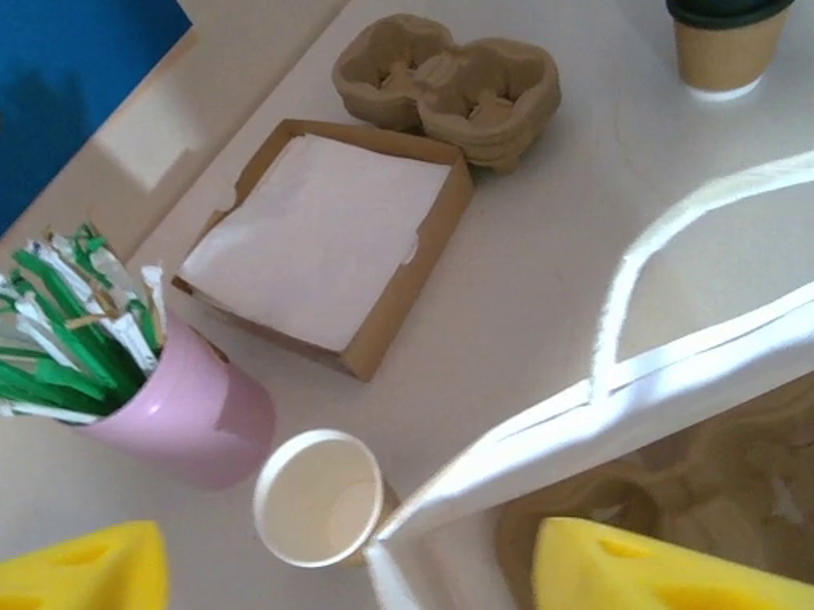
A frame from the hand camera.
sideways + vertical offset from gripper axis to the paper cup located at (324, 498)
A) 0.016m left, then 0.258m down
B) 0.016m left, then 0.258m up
A)
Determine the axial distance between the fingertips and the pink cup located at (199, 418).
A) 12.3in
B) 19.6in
A)
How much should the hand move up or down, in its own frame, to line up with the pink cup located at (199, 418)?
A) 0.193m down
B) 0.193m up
A)
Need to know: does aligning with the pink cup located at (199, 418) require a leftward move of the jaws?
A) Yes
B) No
A)
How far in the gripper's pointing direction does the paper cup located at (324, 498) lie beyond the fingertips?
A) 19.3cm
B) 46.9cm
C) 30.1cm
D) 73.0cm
C)
